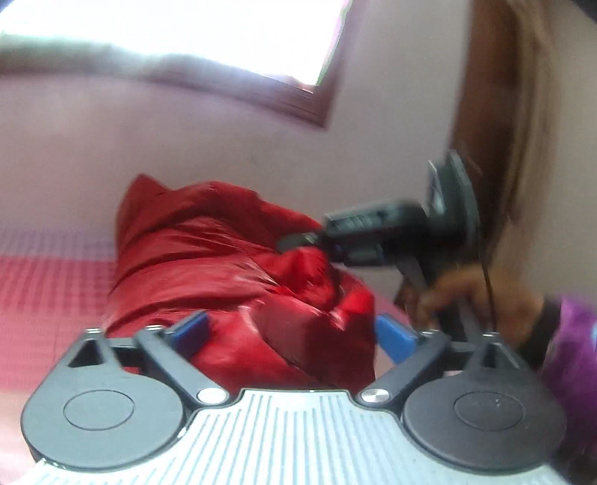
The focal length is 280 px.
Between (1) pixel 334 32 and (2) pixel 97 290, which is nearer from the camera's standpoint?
(2) pixel 97 290

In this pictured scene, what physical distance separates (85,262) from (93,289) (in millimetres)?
89

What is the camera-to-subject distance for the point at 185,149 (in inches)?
18.33

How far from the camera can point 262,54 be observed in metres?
0.462

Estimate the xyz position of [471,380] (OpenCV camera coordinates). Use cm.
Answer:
(4.9, 3.6, 6.0)

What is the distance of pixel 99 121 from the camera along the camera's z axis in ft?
1.182

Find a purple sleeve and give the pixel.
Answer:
(575,358)

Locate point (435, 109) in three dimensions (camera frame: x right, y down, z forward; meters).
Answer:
(0.422, -0.431, 0.693)

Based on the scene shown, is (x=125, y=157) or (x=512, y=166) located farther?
(x=512, y=166)

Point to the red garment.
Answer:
(224,257)

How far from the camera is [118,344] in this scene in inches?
3.15

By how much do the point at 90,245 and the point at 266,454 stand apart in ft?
1.727

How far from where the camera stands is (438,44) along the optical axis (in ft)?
2.002

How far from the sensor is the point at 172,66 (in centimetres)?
38.5

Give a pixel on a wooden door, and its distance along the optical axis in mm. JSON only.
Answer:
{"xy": [485, 112], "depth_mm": 796}

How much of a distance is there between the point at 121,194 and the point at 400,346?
0.515 metres

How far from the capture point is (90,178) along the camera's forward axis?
39.2 cm

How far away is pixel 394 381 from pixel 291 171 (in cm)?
55.4

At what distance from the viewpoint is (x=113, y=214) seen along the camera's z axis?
0.441m

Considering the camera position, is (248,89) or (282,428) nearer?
(282,428)
